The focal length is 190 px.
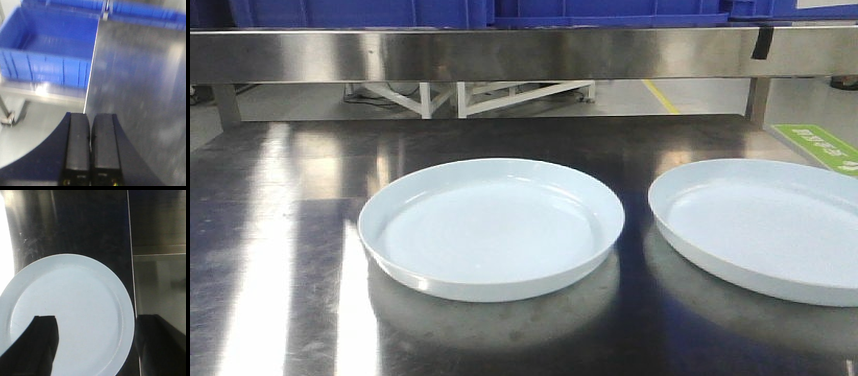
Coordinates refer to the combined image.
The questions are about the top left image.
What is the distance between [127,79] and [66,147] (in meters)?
0.282

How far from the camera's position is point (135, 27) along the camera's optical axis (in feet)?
1.493

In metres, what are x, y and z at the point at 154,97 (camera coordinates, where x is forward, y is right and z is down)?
(0.332, 0.103, 0.008)

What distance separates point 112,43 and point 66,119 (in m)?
0.331

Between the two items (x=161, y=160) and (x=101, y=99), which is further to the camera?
(x=101, y=99)

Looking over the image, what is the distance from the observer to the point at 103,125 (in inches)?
4.17

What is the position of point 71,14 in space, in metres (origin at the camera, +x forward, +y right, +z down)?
(0.897, -0.102, -0.375)

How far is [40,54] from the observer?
2.263 feet

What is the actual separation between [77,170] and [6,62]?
749 millimetres

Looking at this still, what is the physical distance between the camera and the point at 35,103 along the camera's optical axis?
1227 millimetres

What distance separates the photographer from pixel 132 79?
0.354m

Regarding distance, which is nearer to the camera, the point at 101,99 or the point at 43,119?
the point at 101,99

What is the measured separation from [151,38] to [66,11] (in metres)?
0.582

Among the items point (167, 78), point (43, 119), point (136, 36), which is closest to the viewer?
point (167, 78)

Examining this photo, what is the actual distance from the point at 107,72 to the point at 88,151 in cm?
27.9

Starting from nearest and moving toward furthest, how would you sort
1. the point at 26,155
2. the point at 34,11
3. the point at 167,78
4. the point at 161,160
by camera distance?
the point at 26,155 → the point at 161,160 → the point at 167,78 → the point at 34,11

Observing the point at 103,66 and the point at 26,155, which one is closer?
the point at 26,155

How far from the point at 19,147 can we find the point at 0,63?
0.515 meters

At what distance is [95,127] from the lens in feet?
0.345

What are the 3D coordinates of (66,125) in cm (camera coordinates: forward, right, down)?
(10.4, -1.4, 1.7)

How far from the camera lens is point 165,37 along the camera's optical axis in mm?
443

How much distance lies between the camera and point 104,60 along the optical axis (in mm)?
377

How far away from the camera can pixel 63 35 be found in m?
0.993
